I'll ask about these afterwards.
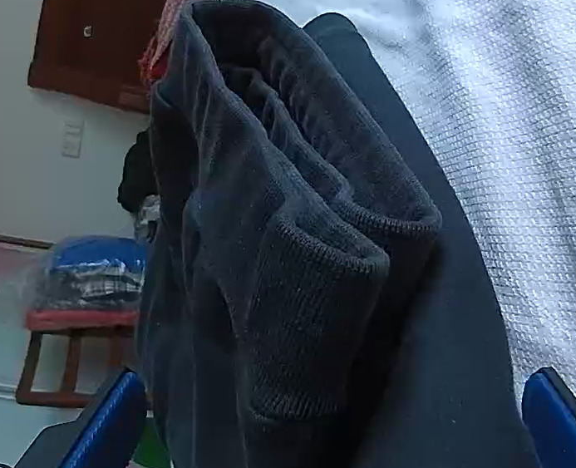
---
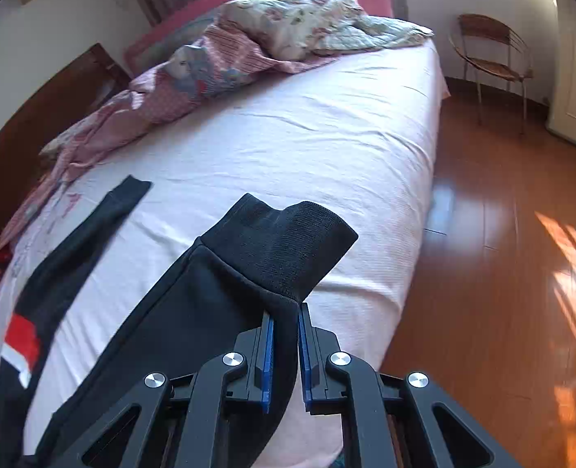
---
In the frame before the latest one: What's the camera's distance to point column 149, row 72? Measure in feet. Roughly 5.1 ft.
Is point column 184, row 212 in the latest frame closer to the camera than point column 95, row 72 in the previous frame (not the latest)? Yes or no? Yes.
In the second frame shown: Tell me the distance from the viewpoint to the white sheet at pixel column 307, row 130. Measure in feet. Roughly 1.0 ft.
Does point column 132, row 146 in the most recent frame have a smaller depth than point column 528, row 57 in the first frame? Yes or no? No.
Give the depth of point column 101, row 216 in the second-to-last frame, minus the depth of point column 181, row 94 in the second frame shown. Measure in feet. 6.2 ft.
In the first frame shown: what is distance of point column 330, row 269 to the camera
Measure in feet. Roughly 0.3 ft.
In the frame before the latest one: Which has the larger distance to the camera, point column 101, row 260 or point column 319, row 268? Point column 101, row 260.
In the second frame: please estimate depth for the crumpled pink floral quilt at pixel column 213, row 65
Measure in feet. Roughly 1.5 ft.
